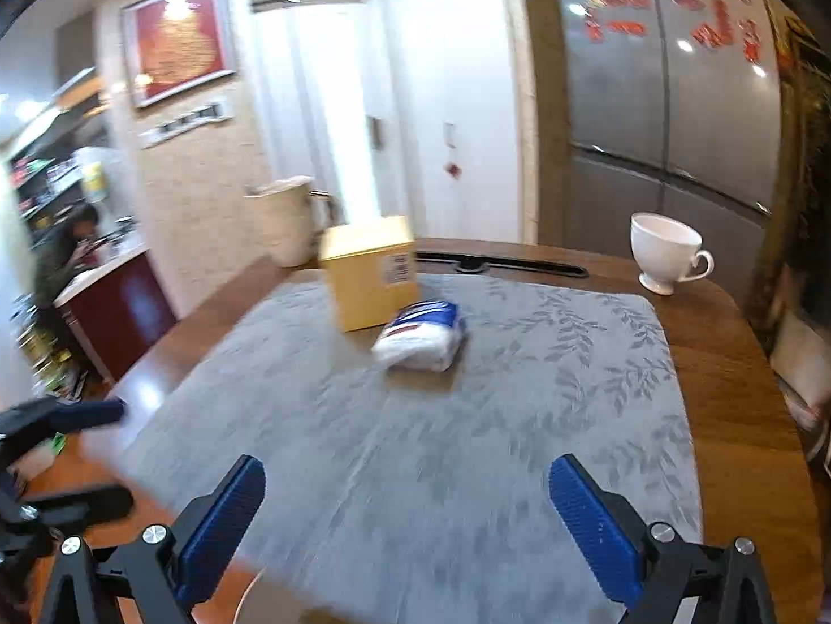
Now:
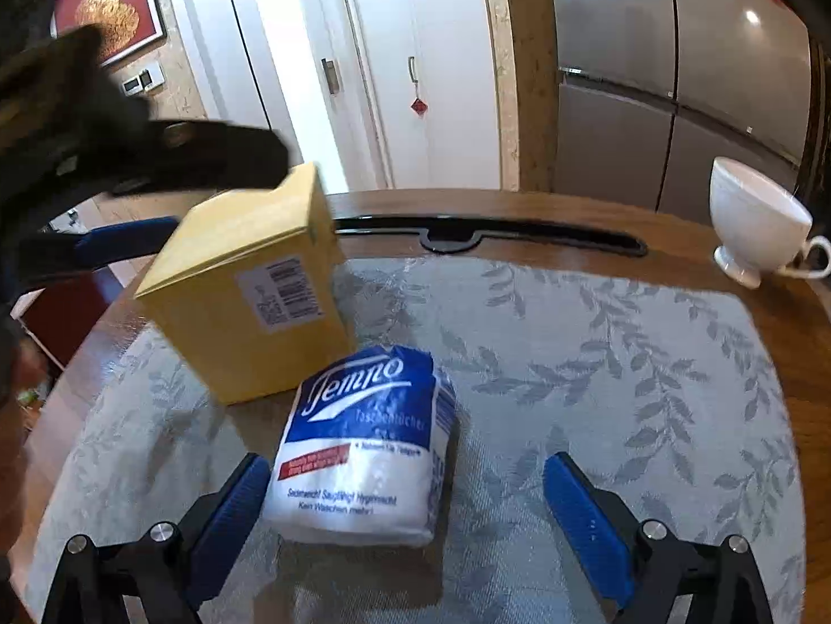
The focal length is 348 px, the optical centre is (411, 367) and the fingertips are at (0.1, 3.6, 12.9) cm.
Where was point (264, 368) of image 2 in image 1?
[375, 307]
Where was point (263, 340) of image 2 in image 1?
[380, 290]
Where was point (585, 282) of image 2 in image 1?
[542, 288]
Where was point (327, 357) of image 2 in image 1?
[407, 305]
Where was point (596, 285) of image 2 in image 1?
[548, 290]
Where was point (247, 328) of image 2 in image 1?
[374, 283]
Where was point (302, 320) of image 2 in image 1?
[402, 282]
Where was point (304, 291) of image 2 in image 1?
[406, 269]
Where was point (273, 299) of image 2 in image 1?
[391, 271]
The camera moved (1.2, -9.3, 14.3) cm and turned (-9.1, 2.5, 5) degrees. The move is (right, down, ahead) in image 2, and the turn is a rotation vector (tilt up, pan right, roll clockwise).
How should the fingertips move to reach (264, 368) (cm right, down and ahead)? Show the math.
Match in image 1: (375, 307)
Lens distortion: small
Without the rotation = (375, 307) rotated by (9.1, -2.5, -5) degrees = (350, 252)
Parallax in y = 252 - 368 = -116 px
Pixels from centre = 252 - 367 = -115 px
Depth = (focal length · move down - pixels from centre · move ahead) / parallax = (348 · (-9.3) - (-115) · 14.3) / (-116) = (-3236.4 - (-1644.5)) / (-116) = -1591.9 / (-116) = 13.7 cm
Right of the camera ≈ -6.2 cm
Down from the camera ≈ 0.0 cm
Offset = (right, down, depth) - fingertips = (-6.2, 0.0, 13.7) - (0.1, 3.6, 12.9) = (-6.3, -3.6, 0.8) cm
Would closing now pinch that exact spot? no
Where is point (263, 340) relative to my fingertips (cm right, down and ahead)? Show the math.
Match in image 1: (380, 290)
Lens distortion: small
Without the rotation = (380, 290) rotated by (9.1, -2.5, -5) degrees = (353, 233)
Parallax in y = 233 - 340 = -107 px
Pixels from centre = 233 - 367 = -134 px
Depth = (focal length · move down - pixels from centre · move ahead) / parallax = (348 · (-9.3) - (-134) · 14.3) / (-107) = (-3236.4 - (-1916.2)) / (-107) = -1320.2 / (-107) = 12.3 cm
Right of the camera ≈ -5.6 cm
Down from the camera ≈ -1.0 cm
Offset = (right, down, depth) - fingertips = (-5.6, -1.0, 12.3) - (0.1, 3.6, 12.9) = (-5.7, -4.6, -0.6) cm
Would closing now pinch that exact spot? no
